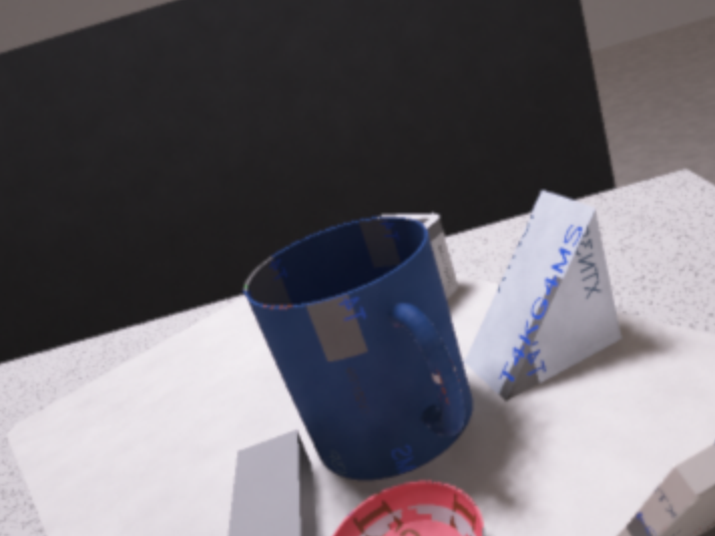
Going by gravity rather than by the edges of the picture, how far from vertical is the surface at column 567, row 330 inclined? 0°
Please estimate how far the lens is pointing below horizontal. 22°
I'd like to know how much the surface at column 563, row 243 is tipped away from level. 46°
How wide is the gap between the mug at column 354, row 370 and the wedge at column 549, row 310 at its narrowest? 0.9 cm
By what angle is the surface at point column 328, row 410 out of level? 88°
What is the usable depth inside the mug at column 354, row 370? 9.5 cm
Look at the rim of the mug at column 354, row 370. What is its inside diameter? 9.0 cm
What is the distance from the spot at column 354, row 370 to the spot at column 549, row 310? 10.9 cm
